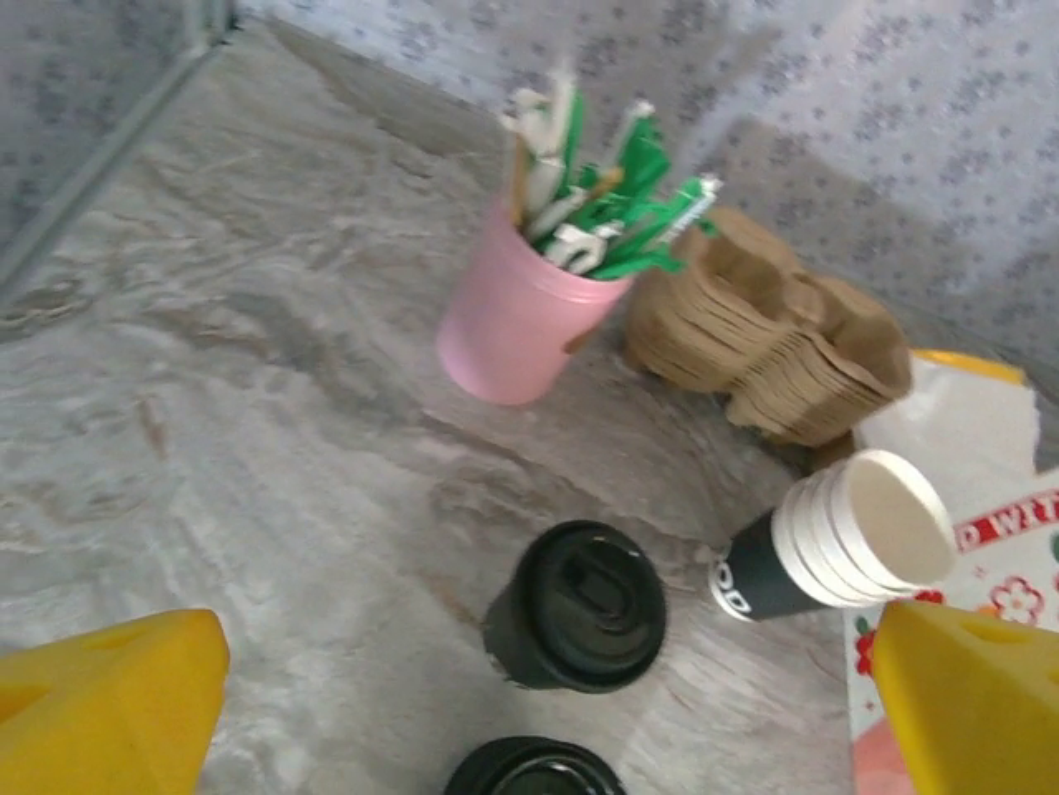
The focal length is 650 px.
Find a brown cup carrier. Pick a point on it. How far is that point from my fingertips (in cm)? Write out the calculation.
Where the fingertips would meet: pixel (546, 643), depth ≈ 9.3 cm
Brown cup carrier: pixel (806, 355), depth ≈ 49.2 cm
Ahead = object depth - fingertip depth = 49.2 - 9.3 = 39.9 cm
Right of the fingertips ≈ 20.3 cm
Down from the fingertips ≈ -6.8 cm
Straight-line distance = √(ahead² + right² + down²) = √(39.9² + 20.3² + (-6.8)²) = 45.3 cm
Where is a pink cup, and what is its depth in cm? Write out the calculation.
Location: (520, 315)
Edge pixels: (460, 284), (574, 349)
Apparent size = √((574 - 460)² + (349 - 284)²) = 131 px
Physical size ≈ 9.3 cm
Depth = focal length · physical size / apparent size = 650 · 9.3 / 131 = 46.1 cm
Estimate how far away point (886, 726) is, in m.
0.47
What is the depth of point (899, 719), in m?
0.09
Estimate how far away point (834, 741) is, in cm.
47.6
